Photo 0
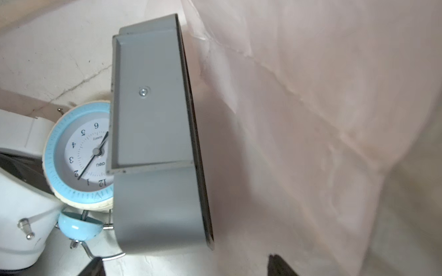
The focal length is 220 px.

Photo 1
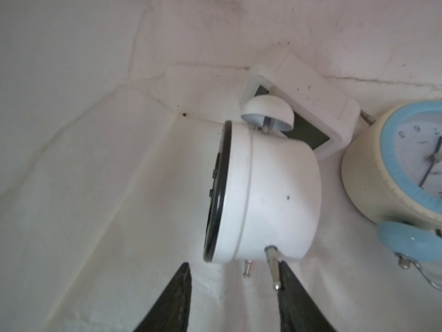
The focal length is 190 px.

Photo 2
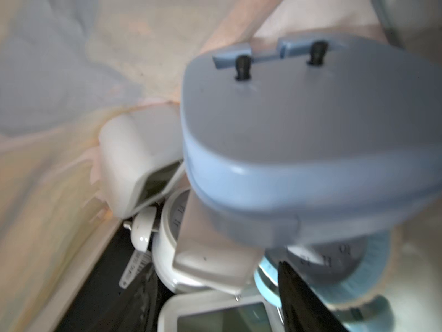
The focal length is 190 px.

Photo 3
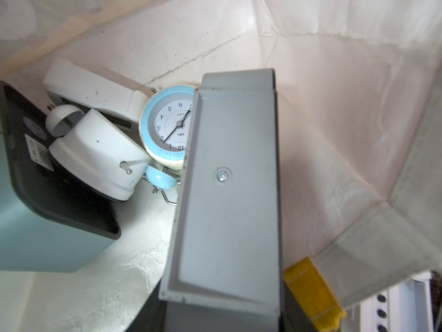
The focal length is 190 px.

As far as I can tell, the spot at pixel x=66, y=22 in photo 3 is 161 mm from the camera.
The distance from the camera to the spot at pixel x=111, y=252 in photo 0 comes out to 169 mm.
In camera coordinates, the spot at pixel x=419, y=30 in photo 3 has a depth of 60 mm.
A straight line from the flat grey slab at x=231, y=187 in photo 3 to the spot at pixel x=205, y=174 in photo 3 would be 13 mm long.
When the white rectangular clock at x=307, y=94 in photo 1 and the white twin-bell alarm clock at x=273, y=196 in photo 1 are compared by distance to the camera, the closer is the white twin-bell alarm clock.
